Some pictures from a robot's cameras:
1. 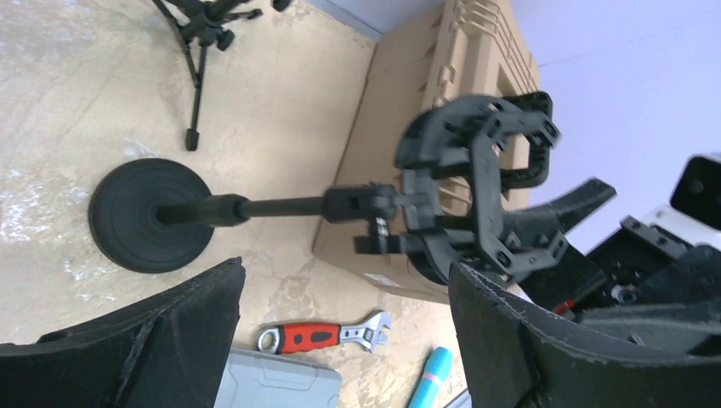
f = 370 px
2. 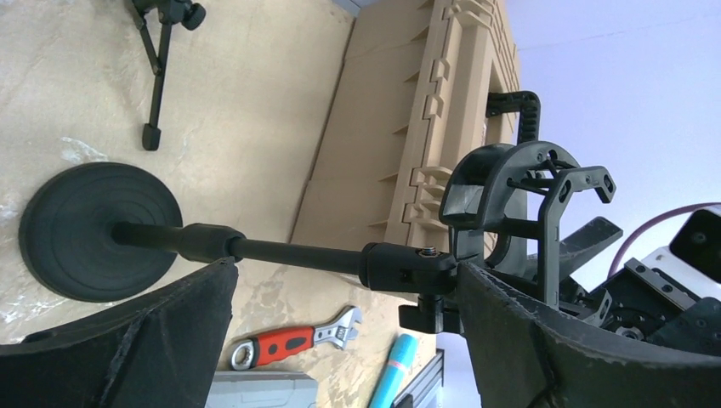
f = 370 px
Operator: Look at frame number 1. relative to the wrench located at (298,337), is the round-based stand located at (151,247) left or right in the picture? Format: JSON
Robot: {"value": "left"}
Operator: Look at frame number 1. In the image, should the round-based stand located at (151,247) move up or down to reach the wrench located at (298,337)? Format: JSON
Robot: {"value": "down"}
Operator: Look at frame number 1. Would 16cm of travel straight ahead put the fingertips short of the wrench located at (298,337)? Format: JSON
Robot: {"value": false}
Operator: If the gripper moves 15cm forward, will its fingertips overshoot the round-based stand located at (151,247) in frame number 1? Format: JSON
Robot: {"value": true}
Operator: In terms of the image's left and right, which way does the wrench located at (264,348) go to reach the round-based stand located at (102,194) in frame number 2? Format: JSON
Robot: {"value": "left"}
